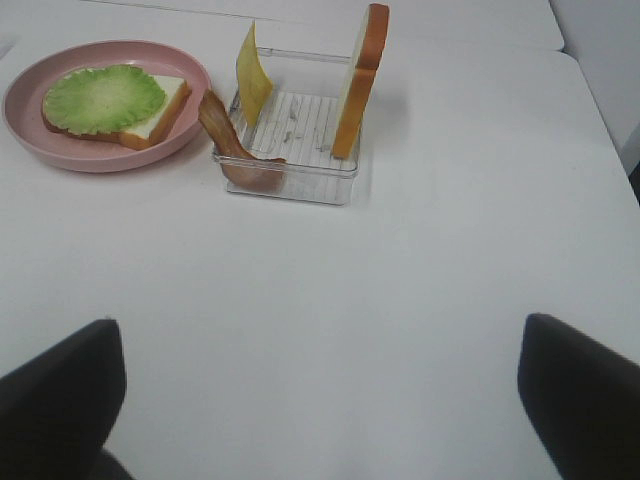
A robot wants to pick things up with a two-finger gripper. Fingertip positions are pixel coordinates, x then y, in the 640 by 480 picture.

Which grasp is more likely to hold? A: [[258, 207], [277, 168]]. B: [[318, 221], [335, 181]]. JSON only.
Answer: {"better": "A", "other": "off_balance"}

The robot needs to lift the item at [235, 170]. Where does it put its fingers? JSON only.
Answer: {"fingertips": [[189, 117], [265, 143]]}

